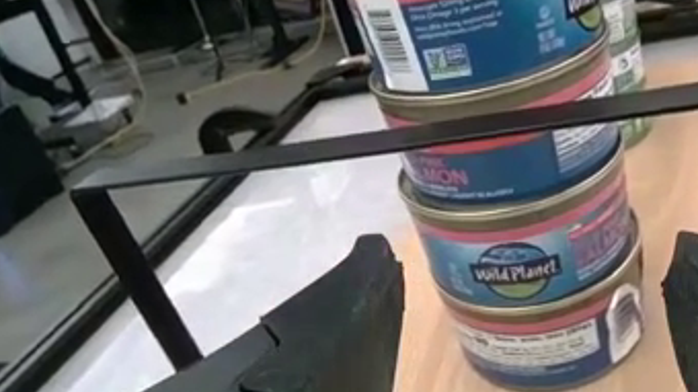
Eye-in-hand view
<question>What's the depth of the surface at (623,189) in this frame?</question>
<answer>The depth is 23.9 centimetres.</answer>
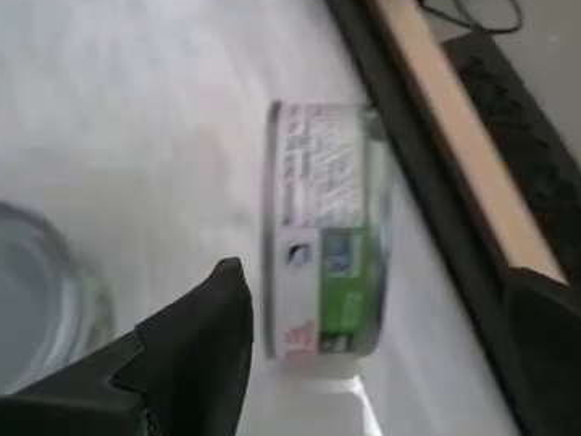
<question>What's the depth of the surface at (413,252) in this frame?</question>
<answer>The depth is 20.6 centimetres.</answer>
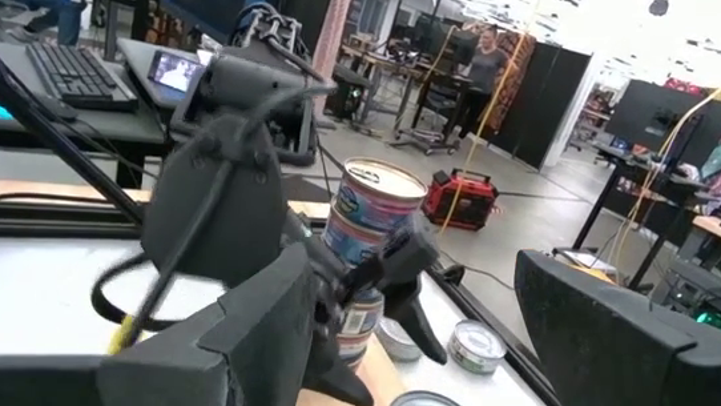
<question>What's the depth of the surface at (568,56) in this frame?</question>
<answer>The depth is 545.0 centimetres.</answer>
